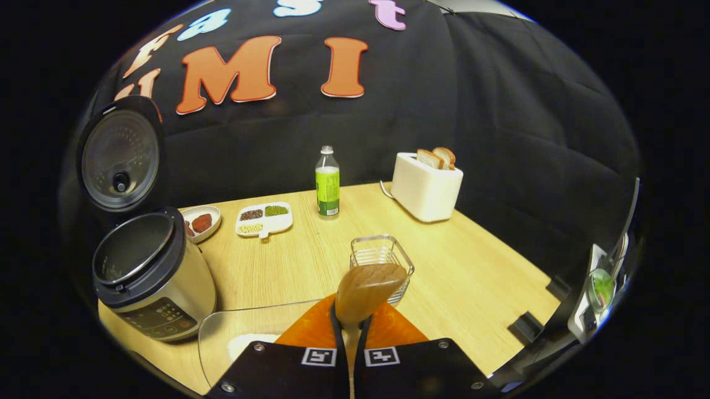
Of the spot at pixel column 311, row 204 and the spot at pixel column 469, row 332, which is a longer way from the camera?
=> spot at pixel column 311, row 204
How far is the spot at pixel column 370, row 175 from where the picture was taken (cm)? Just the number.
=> 80.7
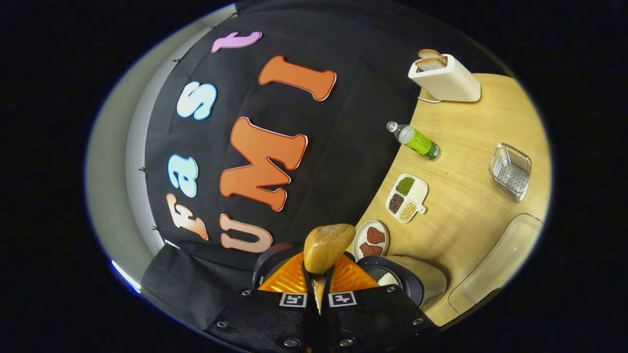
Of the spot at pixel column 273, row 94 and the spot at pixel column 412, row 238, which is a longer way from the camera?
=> spot at pixel column 273, row 94
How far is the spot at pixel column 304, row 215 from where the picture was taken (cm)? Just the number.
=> 69.8
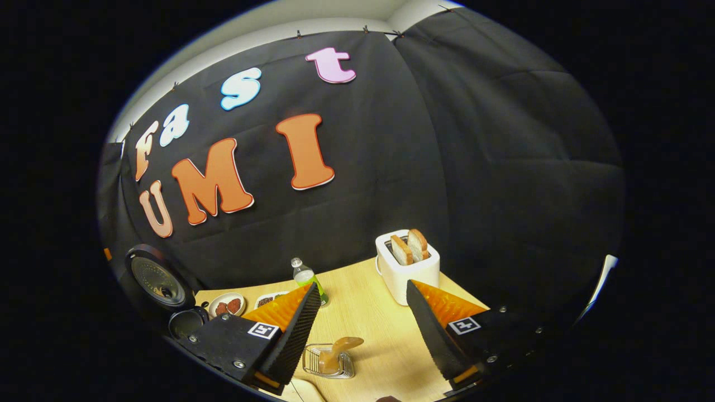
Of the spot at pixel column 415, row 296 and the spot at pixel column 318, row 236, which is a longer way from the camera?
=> spot at pixel column 318, row 236
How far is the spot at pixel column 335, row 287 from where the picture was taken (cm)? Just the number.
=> 55.5
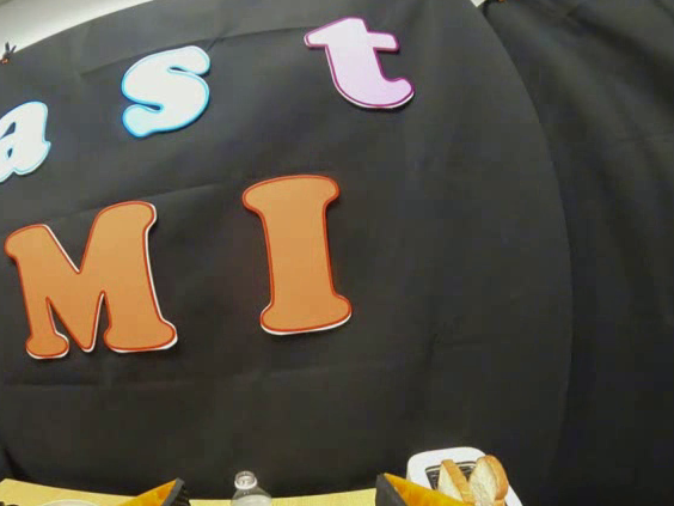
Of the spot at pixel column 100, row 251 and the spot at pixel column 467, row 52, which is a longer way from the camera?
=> spot at pixel column 467, row 52
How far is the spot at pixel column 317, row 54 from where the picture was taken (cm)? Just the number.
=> 68.4
